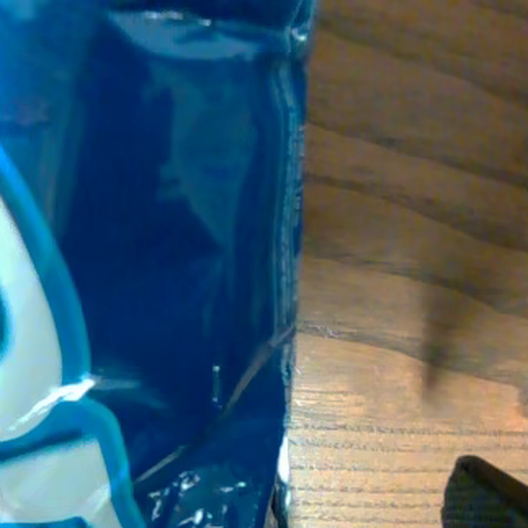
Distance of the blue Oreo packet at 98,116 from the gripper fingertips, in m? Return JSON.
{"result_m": 0.071}

